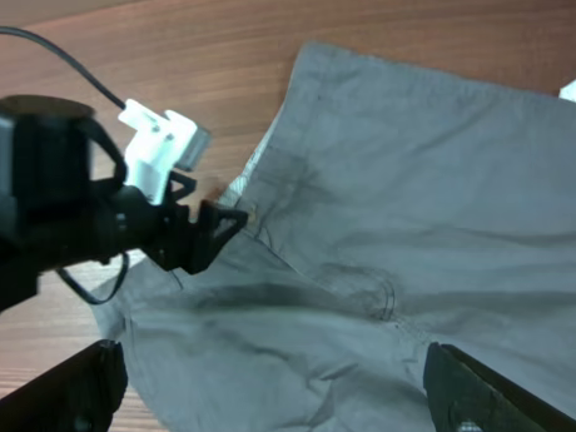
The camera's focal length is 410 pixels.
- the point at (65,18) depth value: 59 centimetres
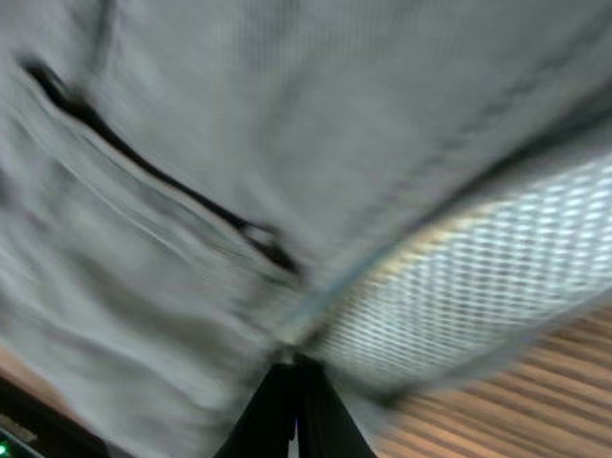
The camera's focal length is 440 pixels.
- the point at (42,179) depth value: 13 centimetres
